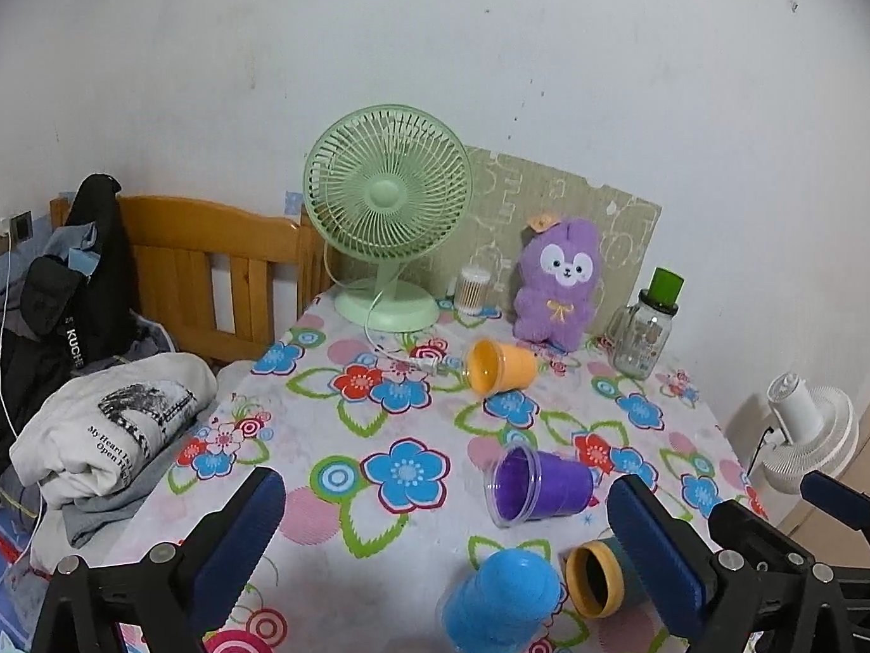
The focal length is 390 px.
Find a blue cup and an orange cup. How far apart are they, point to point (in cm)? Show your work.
Blue cup: at (494, 614), depth ≈ 18.7 cm
Orange cup: at (494, 367), depth ≈ 49.4 cm
Offset in the image plane ≈ 14.0 cm
Depth offset = 49.4 − 18.7 = 30.7 cm
Distance = √(offset in the image plane² + depth offset²) = √(14.0² + 30.7²) = 33.7 cm
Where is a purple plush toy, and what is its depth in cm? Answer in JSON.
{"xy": [561, 261], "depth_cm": 60.4}
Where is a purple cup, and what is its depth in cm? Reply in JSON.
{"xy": [533, 476], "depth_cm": 29.9}
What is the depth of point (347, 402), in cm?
43.6
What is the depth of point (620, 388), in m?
0.580
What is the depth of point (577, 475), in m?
0.326
